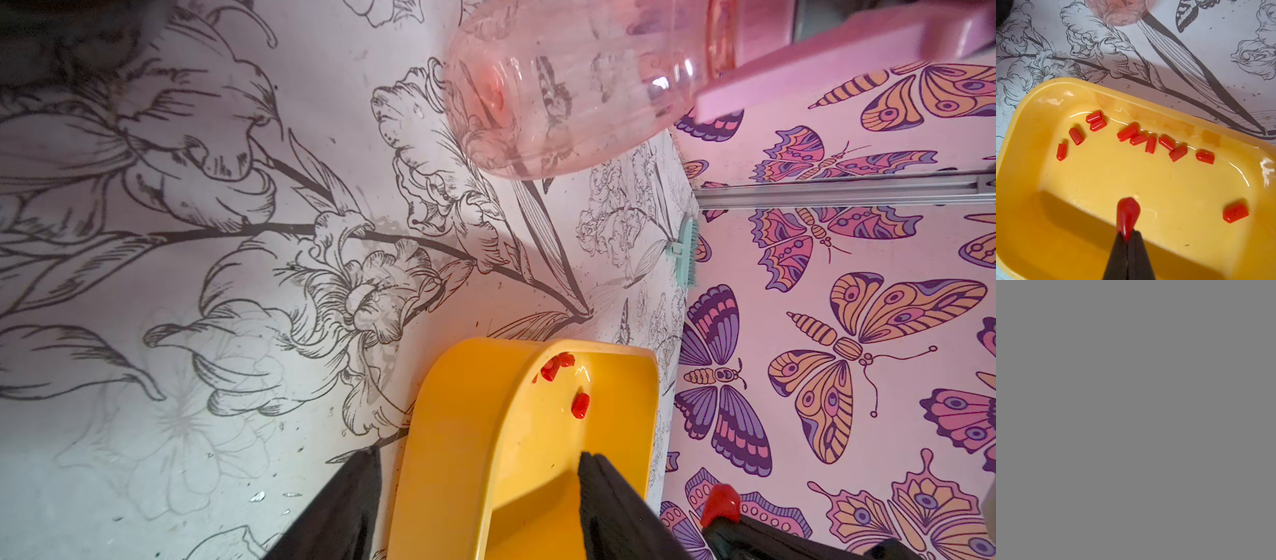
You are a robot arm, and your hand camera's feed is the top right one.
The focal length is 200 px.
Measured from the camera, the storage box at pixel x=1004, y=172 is 17.3 cm away.
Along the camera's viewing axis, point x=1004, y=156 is 16.7 cm out.
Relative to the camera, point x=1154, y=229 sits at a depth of 21.3 cm.
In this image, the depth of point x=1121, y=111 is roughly 20.9 cm.
